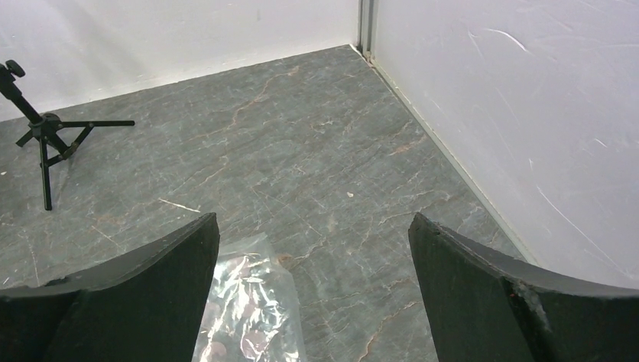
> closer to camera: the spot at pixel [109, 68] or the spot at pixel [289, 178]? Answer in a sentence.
In the comparison between the spot at pixel [109, 68] and the spot at pixel [289, 178], the closer to the camera is the spot at pixel [289, 178].
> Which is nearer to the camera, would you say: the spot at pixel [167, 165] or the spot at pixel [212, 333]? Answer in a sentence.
For the spot at pixel [167, 165] versus the spot at pixel [212, 333], closer to the camera is the spot at pixel [212, 333].
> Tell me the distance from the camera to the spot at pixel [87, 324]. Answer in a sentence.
In this image, the depth of the spot at pixel [87, 324] is roughly 6.3cm.
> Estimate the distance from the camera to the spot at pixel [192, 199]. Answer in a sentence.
The spot at pixel [192, 199] sits 44.9cm from the camera.
